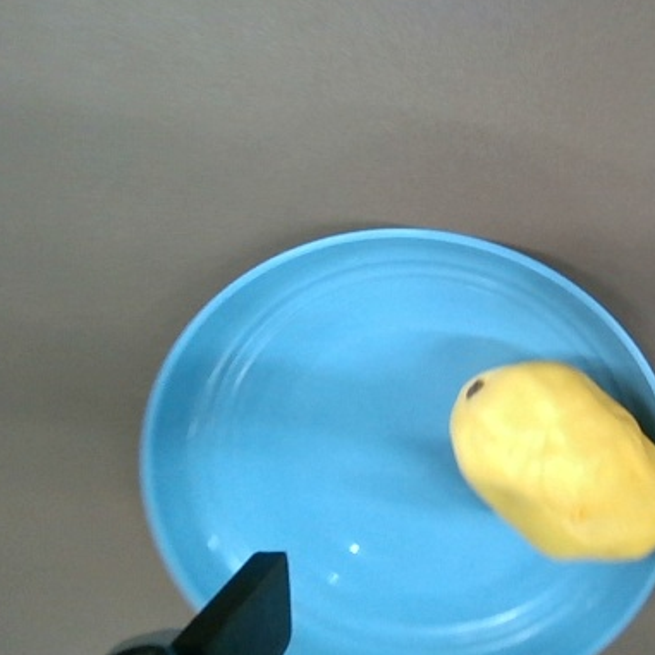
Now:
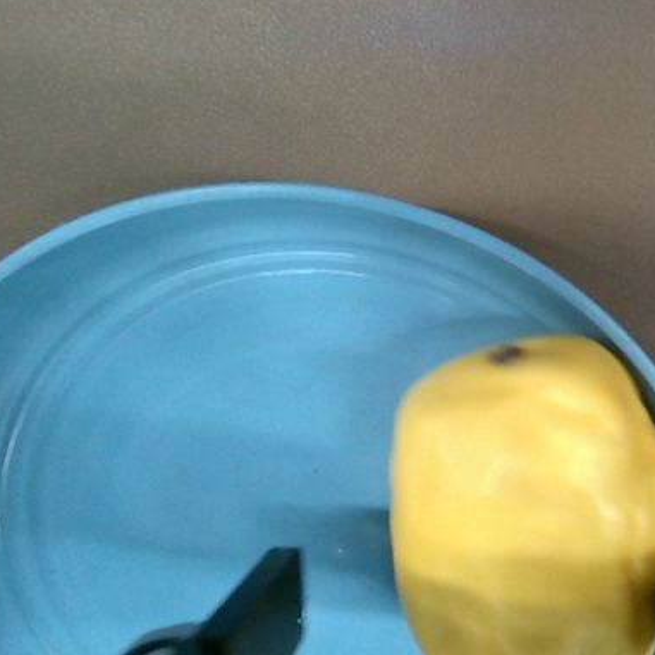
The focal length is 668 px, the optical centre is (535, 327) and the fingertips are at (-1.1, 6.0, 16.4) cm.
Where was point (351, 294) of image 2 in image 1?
[439, 295]
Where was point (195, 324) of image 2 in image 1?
[340, 312]
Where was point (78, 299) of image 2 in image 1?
[273, 297]
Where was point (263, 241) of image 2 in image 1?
[387, 261]
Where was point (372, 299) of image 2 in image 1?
[452, 298]
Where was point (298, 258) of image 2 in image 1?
[408, 271]
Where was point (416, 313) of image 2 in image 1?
[480, 306]
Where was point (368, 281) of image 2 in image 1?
[451, 286]
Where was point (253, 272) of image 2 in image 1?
[379, 279]
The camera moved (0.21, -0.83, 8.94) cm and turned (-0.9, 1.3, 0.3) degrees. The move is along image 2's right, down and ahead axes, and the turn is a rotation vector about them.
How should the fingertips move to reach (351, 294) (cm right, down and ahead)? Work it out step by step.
Same point in image 1: (439, 295)
Lens distortion: small
Without the rotation = (439, 295) rotated by (0.9, -1.3, -0.3) degrees = (423, 285)
Shift in x = 423 - 351 = 72 px
Pixels from centre = 423 - 535 = -112 px
Depth = (focal length × move right - pixels from centre × move ahead) / shift = (668 × 0.21 - (-112) × 8.94) / 72 = (140.28 - (-1001.28)) / 72 = 1141.56 / 72 = 15.9 cm
Right of the camera = (x - centre x) × depth / focal length = (351 - 535) × 15.9 / 668 = -4.4 cm
Down from the camera = (y - centre y) × depth / focal length = (294 - 327) × 15.9 / 668 = -0.8 cm
Offset = (right, down, depth) - fingertips = (-4.4, -0.8, 15.9) - (-1.1, 6.0, 16.4) = (-3.3, -6.8, -0.5) cm
Between the fingers? no
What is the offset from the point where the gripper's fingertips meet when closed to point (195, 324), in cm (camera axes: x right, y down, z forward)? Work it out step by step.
Same point in image 1: (340, 312)
Lens distortion: small
Without the rotation = (340, 312) rotated by (0.9, -1.3, -0.3) degrees = (323, 302)
Shift in x = 323 - 195 = 128 px
Pixels from centre = 323 - 535 = -212 px
Depth = (focal length × move right - pixels from centre × move ahead) / shift = (668 × 0.21 - (-212) × 8.94) / 128 = (140.28 - (-1895.28)) / 128 = 2035.56 / 128 = 15.9 cm
Right of the camera = (x - centre x) × depth / focal length = (195 - 535) × 15.9 / 668 = -8.1 cm
Down from the camera = (y - centre y) × depth / focal length = (324 - 327) × 15.9 / 668 = -0.1 cm
Offset = (right, down, depth) - fingertips = (-8.1, -0.1, 15.9) - (-1.1, 6.0, 16.4) = (-7.0, -6.1, -0.5) cm
Between the fingers? no
